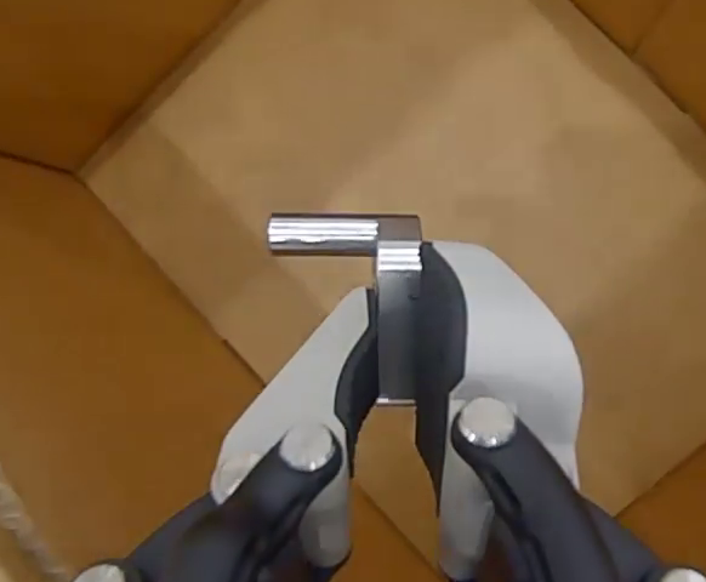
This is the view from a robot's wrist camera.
Out of the spot at pixel (188, 80) and the spot at pixel (693, 561), the one further from the camera is the spot at pixel (188, 80).
Seen from the camera, the spot at pixel (443, 44) lies further off than the spot at pixel (363, 395) by about 143 millimeters.
The z-distance from the camera to the spot at pixel (66, 540) is 139 millimeters.
Straight-line distance, the spot at pixel (693, 561) to the spot at pixel (143, 327): 220 millimeters.
The spot at pixel (443, 44) and the spot at pixel (363, 395) sit about 197 millimeters from each other.
The spot at pixel (143, 327) sits 233 millimeters from the camera.
Going straight from the spot at pixel (188, 80) to the spot at pixel (66, 540) covers 208 millimeters.
The picture puts the spot at pixel (168, 392) at a depth of 213 millimeters.
